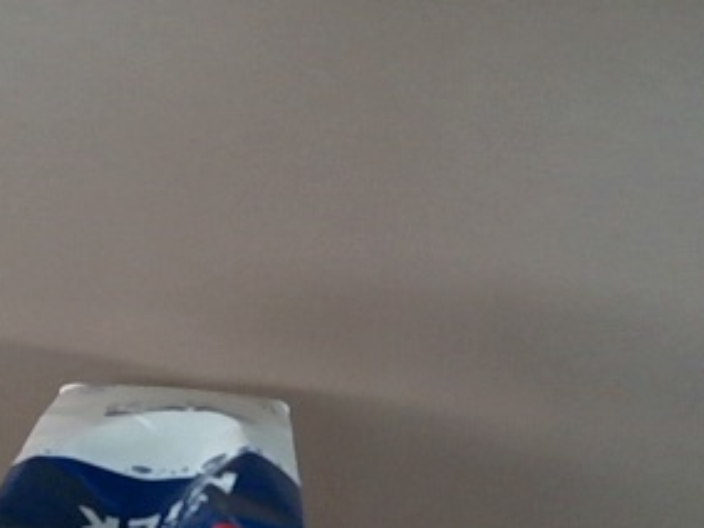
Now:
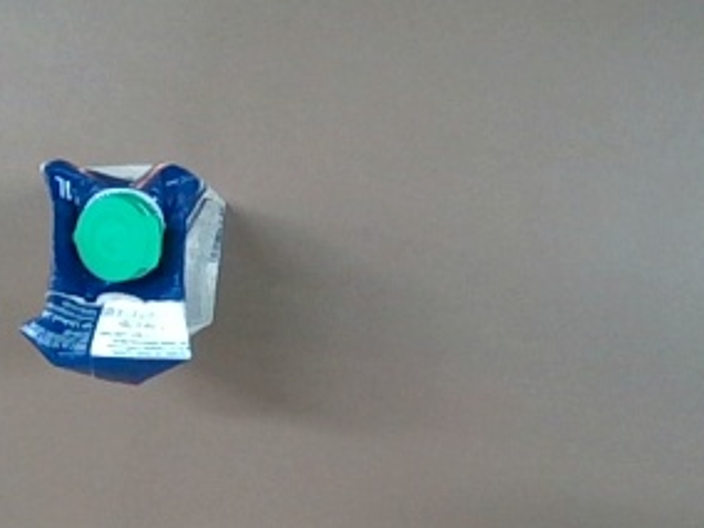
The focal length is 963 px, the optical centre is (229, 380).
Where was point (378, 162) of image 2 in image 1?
[659, 406]
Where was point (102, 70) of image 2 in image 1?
[281, 280]
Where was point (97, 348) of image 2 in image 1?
out of view
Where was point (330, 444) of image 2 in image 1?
out of view
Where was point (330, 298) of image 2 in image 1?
out of view
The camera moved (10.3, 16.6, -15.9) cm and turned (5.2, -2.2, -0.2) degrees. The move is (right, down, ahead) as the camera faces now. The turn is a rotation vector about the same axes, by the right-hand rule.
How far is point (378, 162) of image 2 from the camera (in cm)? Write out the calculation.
In image 1: (659, 406)
Lens distortion: small
With the camera's turn undone = (659, 406) rotated by (-5.2, 2.2, 0.2) degrees = (707, 497)
Shift in y = 497 − 162 = 335 px
Pixels from centre = 497 − 380 = 117 px
Depth = (focal length × move down − pixels from centre × move ahead) ÷ shift = (963 × 16.6 − 117 × (-15.9)) ÷ 335 = (15985.8 − (-1860.3)) ÷ 335 = 17846.1 ÷ 335 = 53.3 cm
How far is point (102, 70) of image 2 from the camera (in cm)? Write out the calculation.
In image 1: (281, 280)
Lens distortion: small
With the camera's turn undone = (281, 280) rotated by (-5.2, 2.2, 0.2) degrees = (318, 368)
Shift in y = 368 − 70 = 298 px
Pixels from centre = 368 − 380 = -12 px
Depth = (focal length × move down − pixels from centre × move ahead) ÷ shift = (963 × 16.6 − (-12) × (-15.9)) ÷ 298 = (15985.8 − 190.8) ÷ 298 = 15795 ÷ 298 = 53.0 cm
